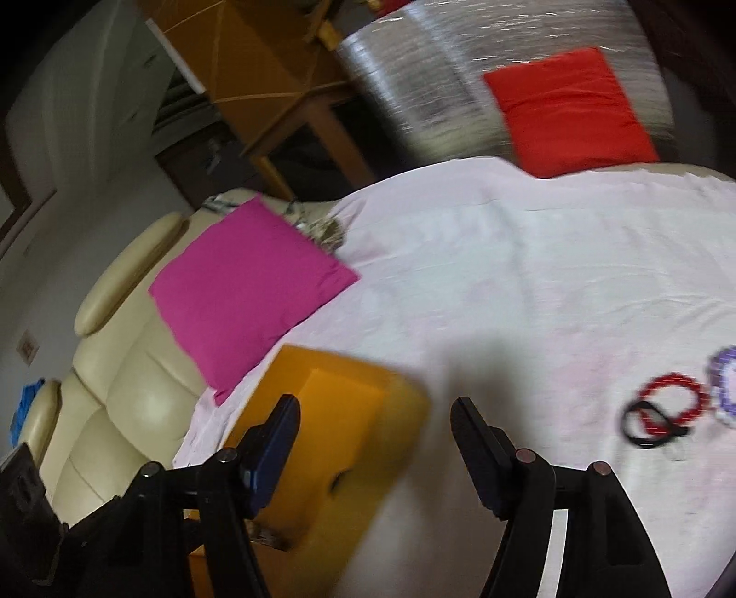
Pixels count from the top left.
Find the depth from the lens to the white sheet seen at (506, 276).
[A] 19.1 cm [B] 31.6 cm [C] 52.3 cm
B
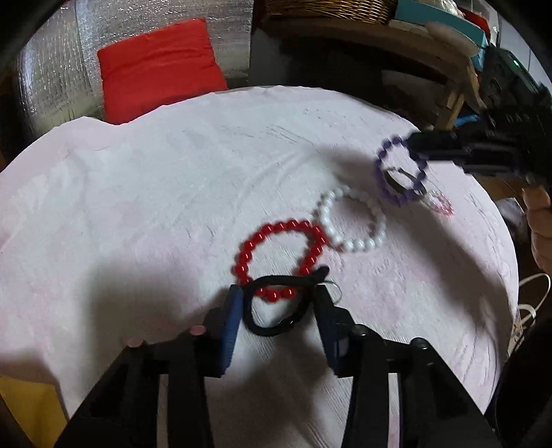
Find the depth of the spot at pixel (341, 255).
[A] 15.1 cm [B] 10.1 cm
A
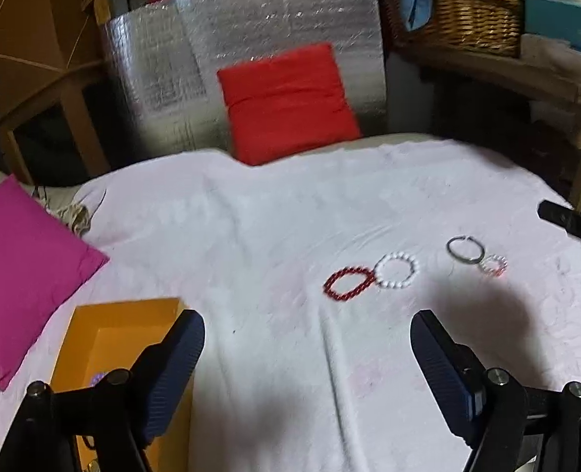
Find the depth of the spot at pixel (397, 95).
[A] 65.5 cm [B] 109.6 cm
B
